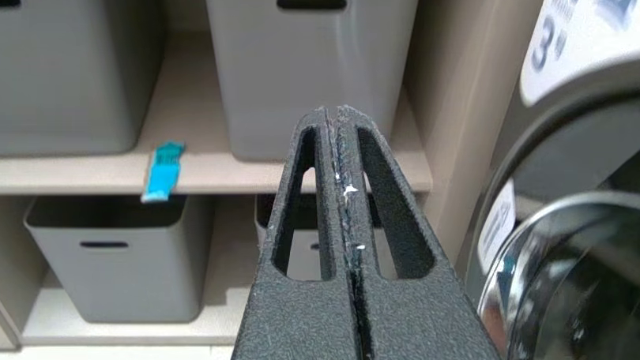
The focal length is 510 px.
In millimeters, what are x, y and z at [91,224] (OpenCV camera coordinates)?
(-419, 81, 918)

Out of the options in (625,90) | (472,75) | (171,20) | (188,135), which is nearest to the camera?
(625,90)

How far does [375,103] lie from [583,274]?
348mm

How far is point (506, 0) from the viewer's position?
1.606 ft

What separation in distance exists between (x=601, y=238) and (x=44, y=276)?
1042 mm

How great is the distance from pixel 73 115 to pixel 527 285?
597 mm

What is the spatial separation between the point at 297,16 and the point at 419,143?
311 millimetres

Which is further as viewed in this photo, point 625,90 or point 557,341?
point 557,341

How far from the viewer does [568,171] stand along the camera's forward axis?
1.278ft

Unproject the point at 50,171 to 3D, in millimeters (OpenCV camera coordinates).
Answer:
(-395, -12, 724)

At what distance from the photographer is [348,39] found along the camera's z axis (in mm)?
596

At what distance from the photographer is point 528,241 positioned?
1.471 ft

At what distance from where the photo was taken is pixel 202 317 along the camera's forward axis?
1026mm

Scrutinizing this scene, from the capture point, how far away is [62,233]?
0.790 metres

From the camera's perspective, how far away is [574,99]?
37.1 cm

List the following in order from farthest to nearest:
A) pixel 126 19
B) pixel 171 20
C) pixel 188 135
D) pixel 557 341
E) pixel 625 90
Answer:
pixel 171 20 → pixel 188 135 → pixel 126 19 → pixel 557 341 → pixel 625 90

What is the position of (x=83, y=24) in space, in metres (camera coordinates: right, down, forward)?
(-0.286, -0.187, 0.587)

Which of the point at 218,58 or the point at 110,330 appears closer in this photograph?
the point at 218,58

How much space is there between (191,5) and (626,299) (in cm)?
87.7

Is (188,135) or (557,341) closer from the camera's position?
(557,341)

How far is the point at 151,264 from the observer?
861 millimetres

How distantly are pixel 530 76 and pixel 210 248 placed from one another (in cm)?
84.0

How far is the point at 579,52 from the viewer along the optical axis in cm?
36.2
